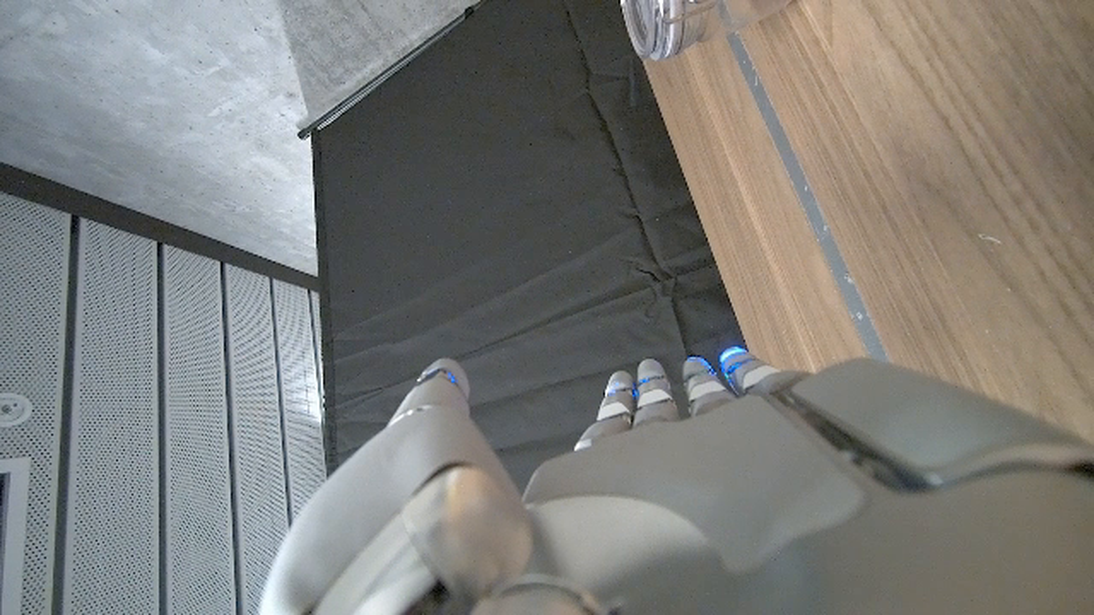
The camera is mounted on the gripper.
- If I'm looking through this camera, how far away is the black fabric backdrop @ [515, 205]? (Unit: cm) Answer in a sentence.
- The image puts the black fabric backdrop @ [515, 205] at a depth of 77.3 cm.
